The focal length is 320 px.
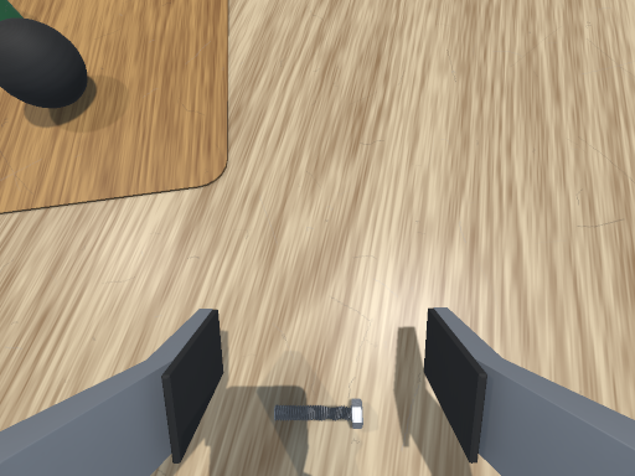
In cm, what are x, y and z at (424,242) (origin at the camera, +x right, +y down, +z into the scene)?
(4.5, 0.2, 13.1)

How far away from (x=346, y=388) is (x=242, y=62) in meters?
0.18

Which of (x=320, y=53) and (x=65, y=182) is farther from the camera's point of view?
(x=320, y=53)

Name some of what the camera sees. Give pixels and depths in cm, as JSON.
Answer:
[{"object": "bolt", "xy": [321, 413], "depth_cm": 10.6}, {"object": "ball", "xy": [40, 65], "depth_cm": 14.6}]

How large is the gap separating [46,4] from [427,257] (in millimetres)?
295

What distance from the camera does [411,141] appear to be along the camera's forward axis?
0.494 ft

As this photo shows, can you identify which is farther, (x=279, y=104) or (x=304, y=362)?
(x=279, y=104)

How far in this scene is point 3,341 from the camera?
0.13m

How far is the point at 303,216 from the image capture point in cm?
14.0

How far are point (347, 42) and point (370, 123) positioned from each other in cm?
5.9

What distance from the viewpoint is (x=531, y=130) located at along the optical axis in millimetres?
148

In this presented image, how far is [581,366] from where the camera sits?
0.361ft

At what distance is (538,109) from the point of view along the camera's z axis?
15.2cm

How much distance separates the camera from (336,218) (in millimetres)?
139

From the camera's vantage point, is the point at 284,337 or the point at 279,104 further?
the point at 279,104

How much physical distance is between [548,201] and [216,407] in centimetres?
15.7

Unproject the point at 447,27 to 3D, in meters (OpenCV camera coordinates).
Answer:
(0.073, -0.118, 0.177)

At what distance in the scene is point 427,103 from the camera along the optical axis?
0.520 ft
